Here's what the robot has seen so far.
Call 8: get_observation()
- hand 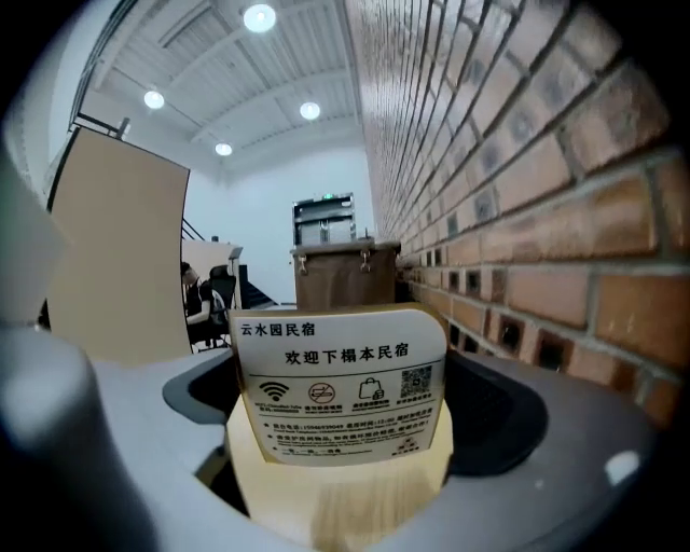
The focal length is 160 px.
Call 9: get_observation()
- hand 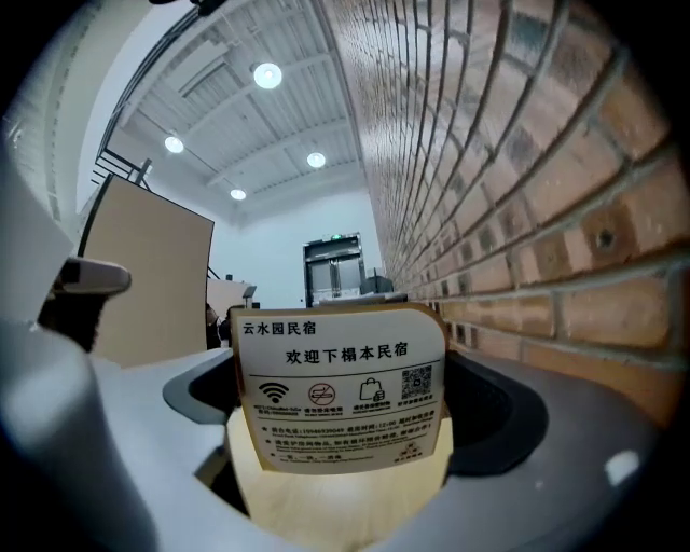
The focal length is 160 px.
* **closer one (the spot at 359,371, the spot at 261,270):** the spot at 359,371
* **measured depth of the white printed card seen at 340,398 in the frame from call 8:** 0.077 m
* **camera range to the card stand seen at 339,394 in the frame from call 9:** 0.075 m
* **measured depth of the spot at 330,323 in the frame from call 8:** 0.079 m
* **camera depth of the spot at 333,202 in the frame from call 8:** 4.347 m
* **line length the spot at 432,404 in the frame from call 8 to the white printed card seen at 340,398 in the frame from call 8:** 0.060 m
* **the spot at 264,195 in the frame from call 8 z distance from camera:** 4.648 m
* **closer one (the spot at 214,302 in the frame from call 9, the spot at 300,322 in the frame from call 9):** the spot at 300,322 in the frame from call 9
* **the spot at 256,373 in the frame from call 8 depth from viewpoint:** 0.076 m
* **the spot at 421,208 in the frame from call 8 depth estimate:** 0.507 m
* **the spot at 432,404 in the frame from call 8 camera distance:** 0.078 m
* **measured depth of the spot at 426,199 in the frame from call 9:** 0.445 m
